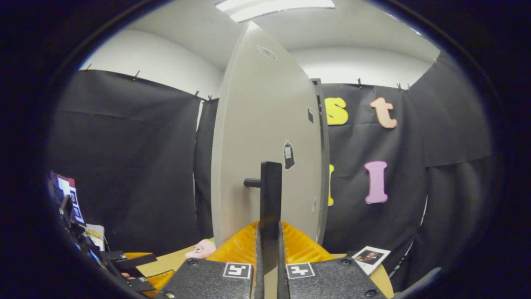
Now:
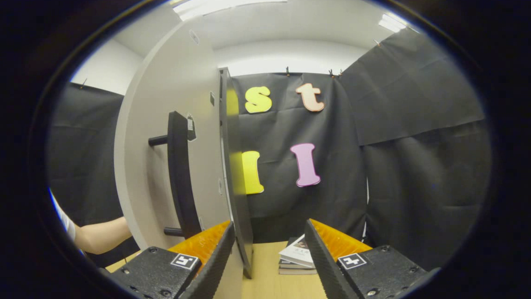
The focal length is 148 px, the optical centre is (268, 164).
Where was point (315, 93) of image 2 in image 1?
[388, 108]
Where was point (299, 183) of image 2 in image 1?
[368, 200]
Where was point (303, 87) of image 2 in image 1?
[377, 102]
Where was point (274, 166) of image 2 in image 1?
[346, 181]
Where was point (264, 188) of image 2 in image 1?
[334, 202]
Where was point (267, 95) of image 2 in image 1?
[343, 107]
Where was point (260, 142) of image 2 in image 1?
[335, 156]
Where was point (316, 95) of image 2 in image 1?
[390, 111]
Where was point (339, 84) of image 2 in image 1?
[408, 99]
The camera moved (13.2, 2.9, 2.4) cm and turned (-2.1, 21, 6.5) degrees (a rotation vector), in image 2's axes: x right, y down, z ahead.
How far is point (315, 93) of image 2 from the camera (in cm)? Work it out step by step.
In image 1: (388, 108)
Lens distortion: too large to triangulate
Depth by eye: about 88.5 cm
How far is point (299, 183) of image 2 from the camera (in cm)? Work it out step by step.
In image 1: (368, 200)
Lens distortion: too large to triangulate
Depth by eye: about 85.3 cm
